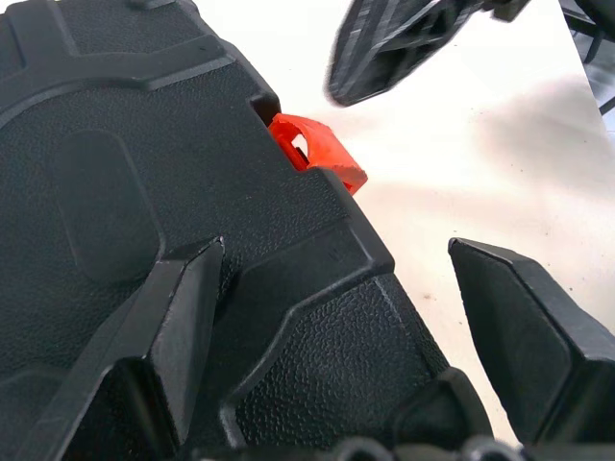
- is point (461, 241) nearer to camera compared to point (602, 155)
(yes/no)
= Yes.
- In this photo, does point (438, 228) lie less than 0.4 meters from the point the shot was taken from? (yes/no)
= Yes.
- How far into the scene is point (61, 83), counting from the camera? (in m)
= 0.132
